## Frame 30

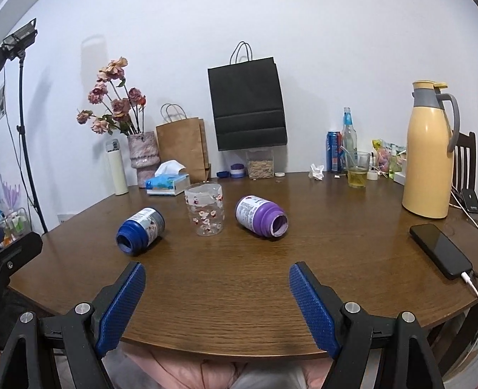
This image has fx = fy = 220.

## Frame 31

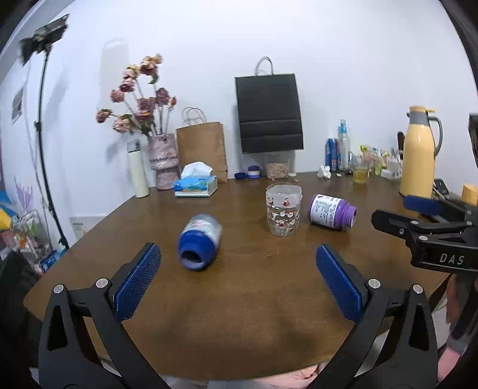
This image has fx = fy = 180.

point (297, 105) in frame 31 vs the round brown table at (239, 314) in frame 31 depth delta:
17.9 in
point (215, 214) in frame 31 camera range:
18.6 in
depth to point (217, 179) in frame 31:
30.4 in
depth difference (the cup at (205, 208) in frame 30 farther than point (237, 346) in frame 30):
8.2 in
